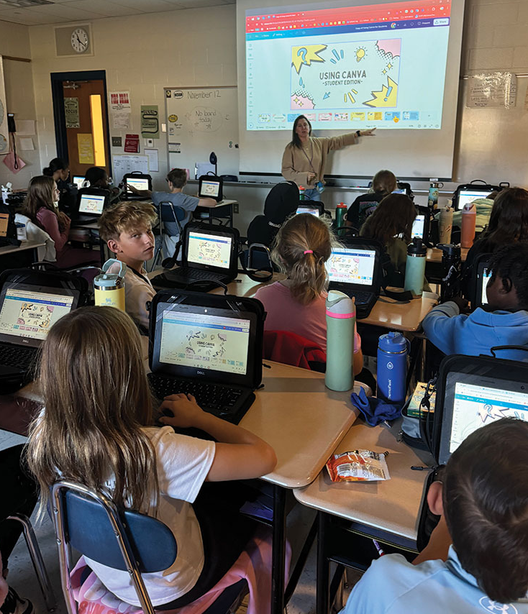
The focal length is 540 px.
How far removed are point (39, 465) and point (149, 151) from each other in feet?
22.3

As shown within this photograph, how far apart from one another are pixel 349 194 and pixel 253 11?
91.9 inches

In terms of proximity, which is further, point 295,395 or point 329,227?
point 329,227

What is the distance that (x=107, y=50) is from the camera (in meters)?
7.30

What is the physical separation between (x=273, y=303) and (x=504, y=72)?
4.59 metres

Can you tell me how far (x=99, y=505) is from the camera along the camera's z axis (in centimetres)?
106

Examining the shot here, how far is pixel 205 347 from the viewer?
1.65 m

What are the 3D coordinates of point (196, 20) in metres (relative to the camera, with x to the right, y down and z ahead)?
(-0.83, -3.52, 6.62)

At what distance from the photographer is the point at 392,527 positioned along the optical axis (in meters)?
1.14

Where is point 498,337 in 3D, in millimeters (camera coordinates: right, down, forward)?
(737, 96, 1711)

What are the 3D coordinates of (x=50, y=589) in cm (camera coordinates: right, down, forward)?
(-70, 93, 181)

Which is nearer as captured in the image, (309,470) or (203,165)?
(309,470)

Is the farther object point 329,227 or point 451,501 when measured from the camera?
point 329,227

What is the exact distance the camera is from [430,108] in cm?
559

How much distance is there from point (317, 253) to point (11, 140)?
7.14m

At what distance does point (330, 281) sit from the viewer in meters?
2.88

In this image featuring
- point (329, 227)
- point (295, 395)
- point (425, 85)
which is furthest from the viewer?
point (425, 85)

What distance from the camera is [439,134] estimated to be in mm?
5630

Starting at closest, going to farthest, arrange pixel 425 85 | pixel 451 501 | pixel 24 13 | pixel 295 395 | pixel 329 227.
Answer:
1. pixel 451 501
2. pixel 295 395
3. pixel 329 227
4. pixel 425 85
5. pixel 24 13

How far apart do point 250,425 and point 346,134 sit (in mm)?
5200

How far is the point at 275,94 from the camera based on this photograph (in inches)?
247

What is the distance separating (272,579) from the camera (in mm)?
1422

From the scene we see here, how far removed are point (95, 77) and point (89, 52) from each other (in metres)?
0.33
